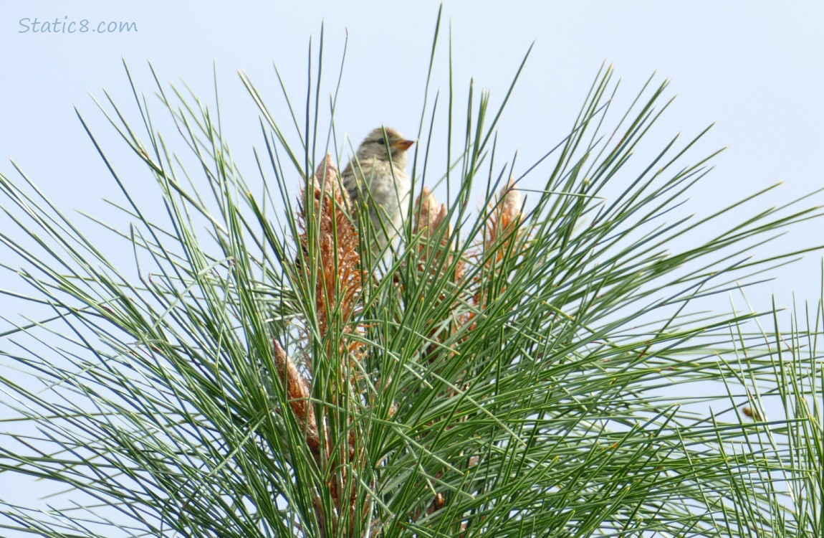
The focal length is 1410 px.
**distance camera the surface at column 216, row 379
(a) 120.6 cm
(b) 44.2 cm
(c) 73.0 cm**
b

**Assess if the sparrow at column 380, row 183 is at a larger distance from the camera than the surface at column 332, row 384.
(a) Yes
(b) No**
a

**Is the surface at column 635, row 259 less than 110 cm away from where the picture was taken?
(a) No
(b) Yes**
b

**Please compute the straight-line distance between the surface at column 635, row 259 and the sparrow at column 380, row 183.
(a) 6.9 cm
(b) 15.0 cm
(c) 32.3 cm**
c

